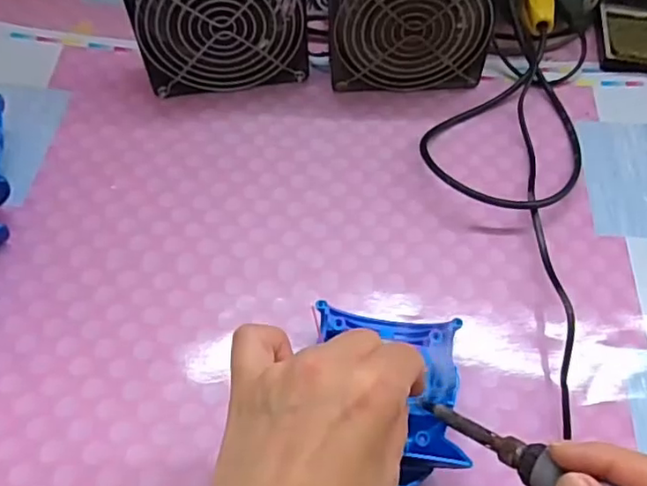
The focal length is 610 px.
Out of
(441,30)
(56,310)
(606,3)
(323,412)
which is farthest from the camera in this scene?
(606,3)

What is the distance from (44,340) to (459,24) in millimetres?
341

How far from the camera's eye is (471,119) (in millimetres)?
470

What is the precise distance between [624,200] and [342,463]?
1.013ft

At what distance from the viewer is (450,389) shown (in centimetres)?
32.1

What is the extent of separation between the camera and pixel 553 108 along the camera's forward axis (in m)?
0.466

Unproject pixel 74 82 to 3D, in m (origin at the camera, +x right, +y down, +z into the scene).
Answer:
(-0.192, -0.125, 0.491)

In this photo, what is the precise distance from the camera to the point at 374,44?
44.4 centimetres

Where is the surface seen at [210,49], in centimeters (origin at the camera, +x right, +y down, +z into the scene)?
(-8.1, -14.0, 45.0)

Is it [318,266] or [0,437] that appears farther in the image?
[318,266]

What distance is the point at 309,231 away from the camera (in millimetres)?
417

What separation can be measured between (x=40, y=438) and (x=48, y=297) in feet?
0.284

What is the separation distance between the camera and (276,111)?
0.477 metres

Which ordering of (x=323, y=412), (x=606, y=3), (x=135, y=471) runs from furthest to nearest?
(x=606, y=3)
(x=135, y=471)
(x=323, y=412)

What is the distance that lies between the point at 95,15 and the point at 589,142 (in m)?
0.423

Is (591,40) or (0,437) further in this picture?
(591,40)

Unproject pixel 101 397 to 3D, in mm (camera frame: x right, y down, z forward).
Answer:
(-123, 86, 357)

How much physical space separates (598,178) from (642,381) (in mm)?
153

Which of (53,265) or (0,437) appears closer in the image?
(0,437)

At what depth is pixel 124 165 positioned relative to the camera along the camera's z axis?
1.470 ft

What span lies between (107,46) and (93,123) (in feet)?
0.278

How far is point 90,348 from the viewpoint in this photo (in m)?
0.373

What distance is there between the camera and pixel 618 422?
339 millimetres
